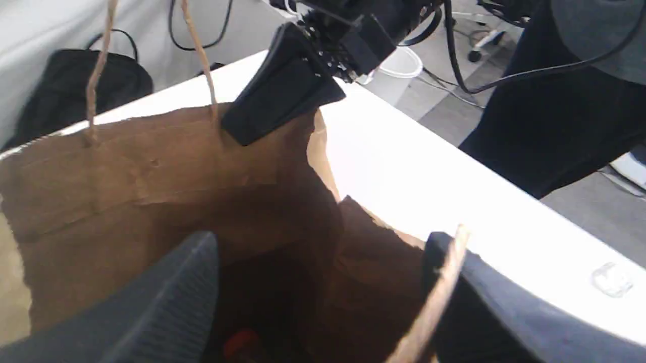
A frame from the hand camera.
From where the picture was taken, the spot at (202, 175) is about 29.6 cm away.
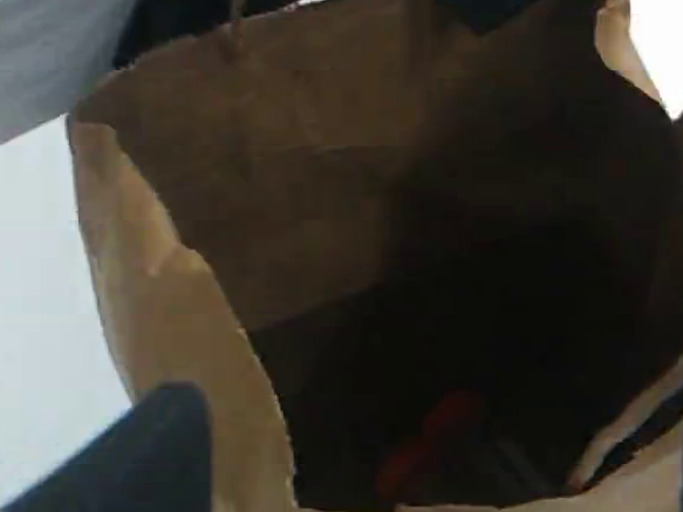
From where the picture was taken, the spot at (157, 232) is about 29.4 cm away.
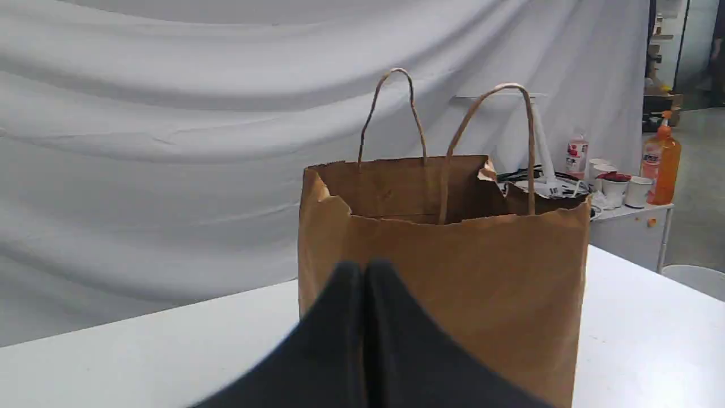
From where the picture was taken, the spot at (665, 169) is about 177.9 cm away.
